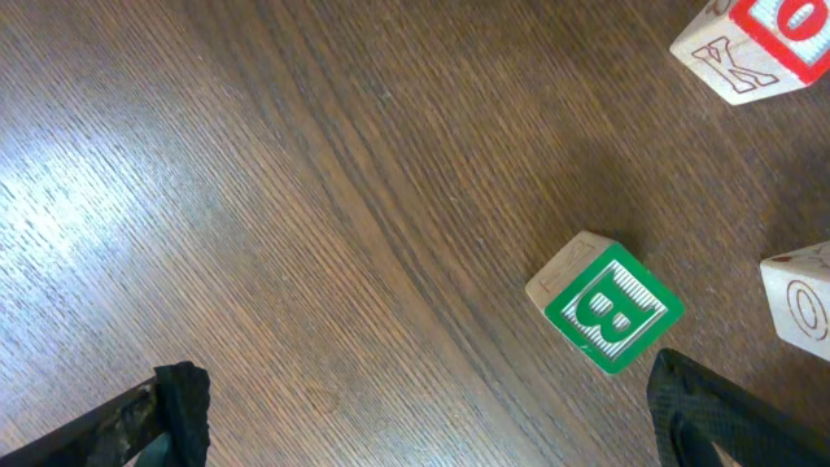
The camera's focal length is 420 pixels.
The gripper's remaining advance to be level with the cube @ 794,271 is 4.6 cm.
Only counting the approach direction, the block @ 754,44 is forward of the fingertip plane by 5.9 cm.
In the wrist camera view, aligning the jaws with the cube @ 794,271 takes a move of 12.3 cm to the right and 0.2 cm up.
The lateral move that lines the hand up with the block @ 754,44 is 9.6 cm to the right.
